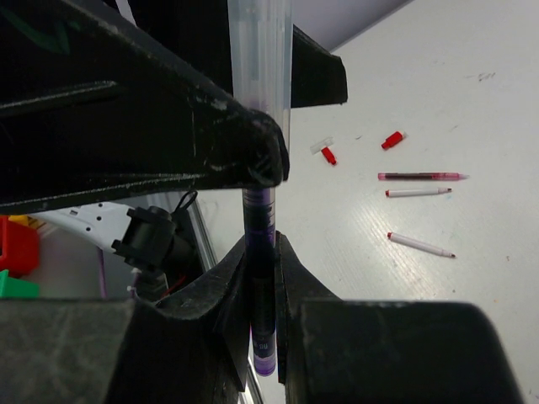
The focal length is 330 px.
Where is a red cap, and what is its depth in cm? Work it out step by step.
Location: (397, 136)
Edges: (382, 148), (401, 134)
Size in pixels = √((401 - 382)² + (148 - 134)²) = 24 px
Actual size ≈ 3.6 cm
Depth = focal length · actual size / size in pixels = 330 · 3.6 / 24 = 49.5 cm
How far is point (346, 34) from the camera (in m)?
0.706
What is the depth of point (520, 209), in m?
0.418
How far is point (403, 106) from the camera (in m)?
0.553
